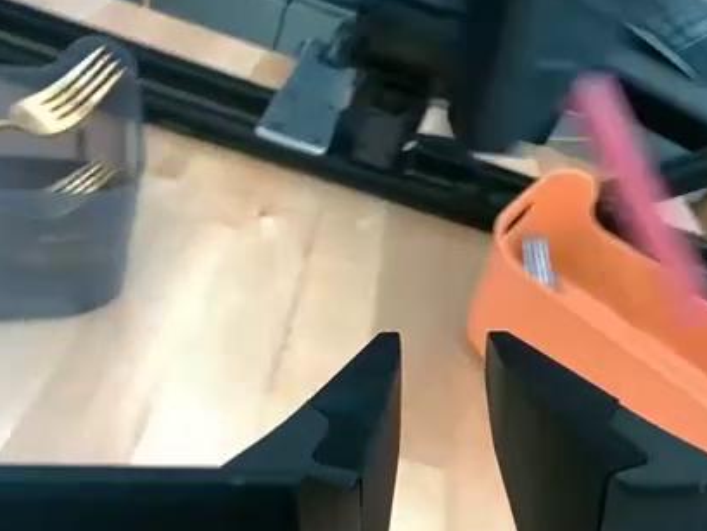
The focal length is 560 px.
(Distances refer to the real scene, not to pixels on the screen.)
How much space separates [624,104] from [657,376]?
51.0cm

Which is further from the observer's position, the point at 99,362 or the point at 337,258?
the point at 337,258

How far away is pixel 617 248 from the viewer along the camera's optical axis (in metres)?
0.38

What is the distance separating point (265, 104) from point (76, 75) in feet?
0.49

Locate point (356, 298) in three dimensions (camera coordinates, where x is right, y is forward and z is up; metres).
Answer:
(0.003, 0.340, -0.020)

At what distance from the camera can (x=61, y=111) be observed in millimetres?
303

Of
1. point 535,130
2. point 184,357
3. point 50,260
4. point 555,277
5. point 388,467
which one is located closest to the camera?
point 388,467

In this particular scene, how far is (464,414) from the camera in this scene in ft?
0.99

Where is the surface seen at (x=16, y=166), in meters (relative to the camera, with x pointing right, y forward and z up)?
(-0.186, 0.320, 0.055)

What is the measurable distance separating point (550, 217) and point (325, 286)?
164 mm

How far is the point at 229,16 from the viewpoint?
2494 mm

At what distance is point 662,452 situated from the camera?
0.196 feet

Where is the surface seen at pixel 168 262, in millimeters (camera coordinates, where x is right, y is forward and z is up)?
(-103, 319, 2)

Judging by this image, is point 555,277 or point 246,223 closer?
point 246,223

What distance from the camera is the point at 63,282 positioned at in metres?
0.26

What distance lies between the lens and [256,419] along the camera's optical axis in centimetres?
26.6

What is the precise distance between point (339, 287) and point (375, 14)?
167 millimetres

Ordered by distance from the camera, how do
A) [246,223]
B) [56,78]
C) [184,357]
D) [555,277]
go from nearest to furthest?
[184,357], [56,78], [246,223], [555,277]

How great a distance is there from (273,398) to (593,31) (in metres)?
0.22

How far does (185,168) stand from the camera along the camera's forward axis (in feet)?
1.24

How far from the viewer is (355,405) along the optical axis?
7.3 centimetres

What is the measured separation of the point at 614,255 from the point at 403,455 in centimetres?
21.5
